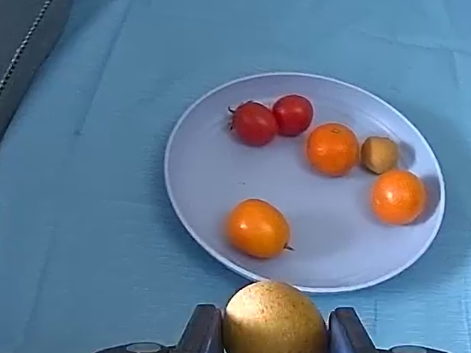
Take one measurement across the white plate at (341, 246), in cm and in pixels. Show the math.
Actual size ≈ 19.8 cm
Edge pixels: (165, 147), (442, 215)
Apparent size = √((442 − 165)² + (215 − 147)²) = 285 px
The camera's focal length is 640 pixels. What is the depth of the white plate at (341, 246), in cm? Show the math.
Distance from the camera = focal length × actual size / apparent size = 640 × 19.8 / 285 = 44.5 cm
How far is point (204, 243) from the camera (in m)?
0.39
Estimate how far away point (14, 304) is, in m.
0.35
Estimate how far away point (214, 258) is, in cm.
40.5
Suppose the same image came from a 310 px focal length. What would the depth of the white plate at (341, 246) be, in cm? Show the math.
Distance from the camera = focal length × actual size / apparent size = 310 × 19.8 / 285 = 21.5 cm
